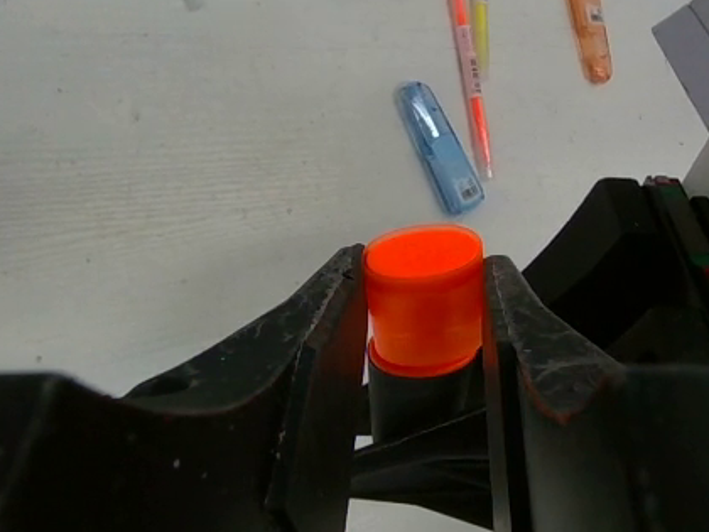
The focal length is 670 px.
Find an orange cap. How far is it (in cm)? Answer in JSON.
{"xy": [422, 271], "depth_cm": 13.5}
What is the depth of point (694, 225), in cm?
16.4
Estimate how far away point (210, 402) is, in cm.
6.7
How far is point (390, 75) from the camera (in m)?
0.405
